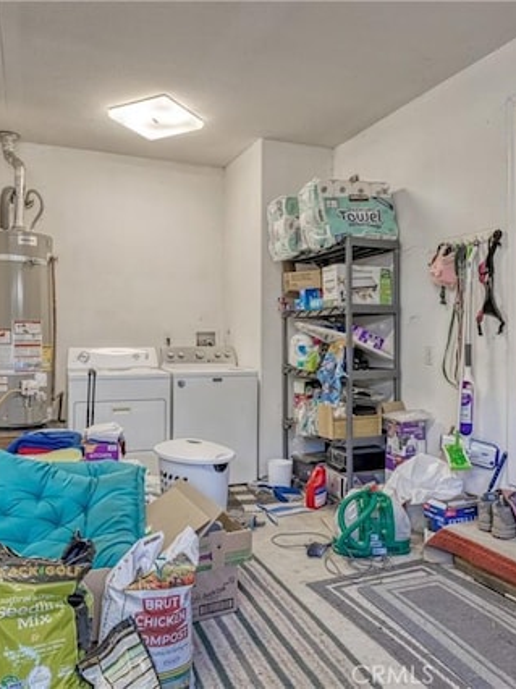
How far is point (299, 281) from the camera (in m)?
3.93
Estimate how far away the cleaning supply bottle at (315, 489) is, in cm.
351.8
